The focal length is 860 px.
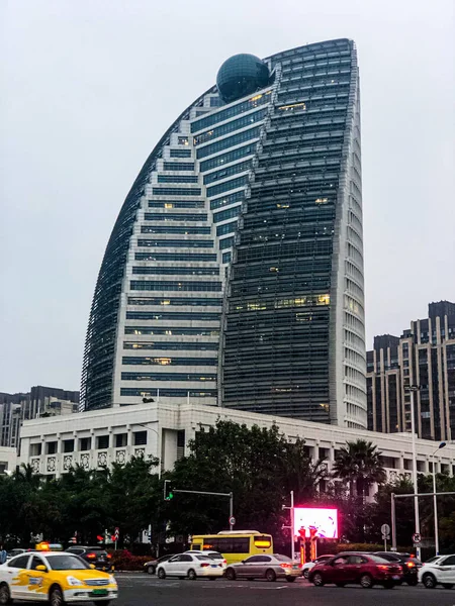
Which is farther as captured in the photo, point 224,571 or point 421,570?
point 224,571

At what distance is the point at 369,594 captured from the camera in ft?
113

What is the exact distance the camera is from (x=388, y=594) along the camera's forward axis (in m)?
34.4

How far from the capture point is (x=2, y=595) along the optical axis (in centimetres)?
2886

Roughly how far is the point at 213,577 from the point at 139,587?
42.8ft

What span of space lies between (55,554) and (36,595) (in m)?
1.38

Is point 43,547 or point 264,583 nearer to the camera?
point 43,547

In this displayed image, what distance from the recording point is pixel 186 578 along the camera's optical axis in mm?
52594

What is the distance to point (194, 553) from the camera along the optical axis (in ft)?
174

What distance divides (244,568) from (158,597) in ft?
62.2

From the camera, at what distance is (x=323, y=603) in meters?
28.3

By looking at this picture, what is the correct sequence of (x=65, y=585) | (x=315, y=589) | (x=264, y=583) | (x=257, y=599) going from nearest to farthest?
(x=65, y=585) < (x=257, y=599) < (x=315, y=589) < (x=264, y=583)

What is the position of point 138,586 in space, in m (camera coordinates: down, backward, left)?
(13.88, -42.31, 4.38)

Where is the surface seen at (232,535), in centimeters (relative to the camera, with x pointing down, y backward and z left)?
(1725, -6400, -34)

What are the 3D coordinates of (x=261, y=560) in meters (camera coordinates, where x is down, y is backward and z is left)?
(15.08, -50.69, -1.99)

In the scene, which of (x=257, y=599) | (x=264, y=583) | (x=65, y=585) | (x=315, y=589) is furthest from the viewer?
(x=264, y=583)

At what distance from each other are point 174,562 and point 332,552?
2438 cm

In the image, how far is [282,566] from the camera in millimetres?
49188

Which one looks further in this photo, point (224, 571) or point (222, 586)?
point (224, 571)

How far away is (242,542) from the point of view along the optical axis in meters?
62.8

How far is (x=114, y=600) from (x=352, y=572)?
15.2 meters

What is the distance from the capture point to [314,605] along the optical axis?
1084 inches

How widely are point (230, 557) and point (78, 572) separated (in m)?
37.8
